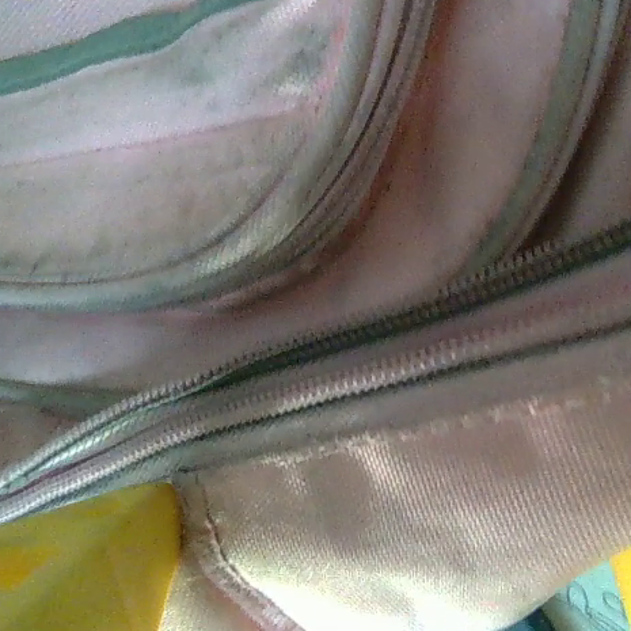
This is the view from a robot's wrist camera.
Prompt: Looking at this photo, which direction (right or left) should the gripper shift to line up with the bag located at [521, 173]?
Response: right

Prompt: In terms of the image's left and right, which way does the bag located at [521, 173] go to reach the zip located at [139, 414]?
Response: left

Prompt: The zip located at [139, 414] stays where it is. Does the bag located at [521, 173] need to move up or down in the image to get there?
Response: down

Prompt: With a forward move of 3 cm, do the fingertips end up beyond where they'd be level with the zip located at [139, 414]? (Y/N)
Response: Y

